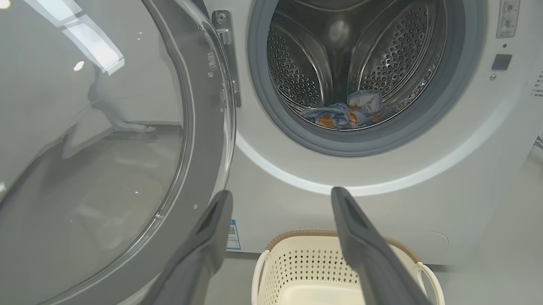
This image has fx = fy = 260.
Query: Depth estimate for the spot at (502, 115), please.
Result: 37.8 cm.
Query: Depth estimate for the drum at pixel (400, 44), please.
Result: 66.9 cm.
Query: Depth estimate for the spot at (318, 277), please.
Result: 53.5 cm.
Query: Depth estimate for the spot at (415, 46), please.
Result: 66.1 cm.
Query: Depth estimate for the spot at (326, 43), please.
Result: 68.3 cm.
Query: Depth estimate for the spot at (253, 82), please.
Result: 41.6 cm.
